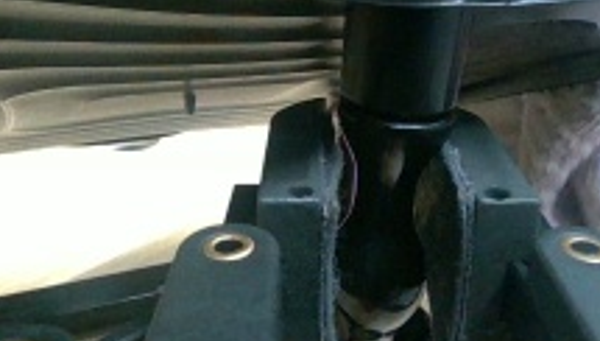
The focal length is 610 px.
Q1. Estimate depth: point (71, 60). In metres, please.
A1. In this image, the depth of point (71, 60) is roughly 0.087 metres.

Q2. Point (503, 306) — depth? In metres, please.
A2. The estimated depth of point (503, 306) from the camera is 0.082 metres.

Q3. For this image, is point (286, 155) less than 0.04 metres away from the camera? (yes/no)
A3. no

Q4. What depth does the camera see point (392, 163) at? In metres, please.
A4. Relative to the camera, point (392, 163) sits at a depth of 0.094 metres.

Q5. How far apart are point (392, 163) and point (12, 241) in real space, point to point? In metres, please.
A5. Going straight from point (392, 163) to point (12, 241) covers 0.345 metres.

